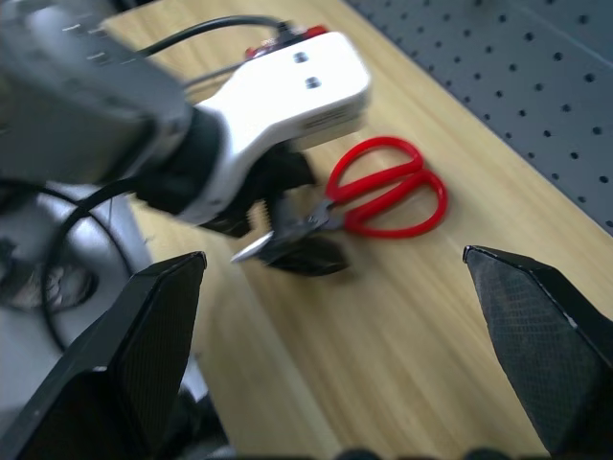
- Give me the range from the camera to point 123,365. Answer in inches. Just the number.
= 2.4
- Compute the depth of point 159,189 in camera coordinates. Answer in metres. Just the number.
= 0.164
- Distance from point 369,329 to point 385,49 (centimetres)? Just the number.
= 27.9
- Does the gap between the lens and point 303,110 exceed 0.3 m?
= no
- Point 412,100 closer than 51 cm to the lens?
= yes
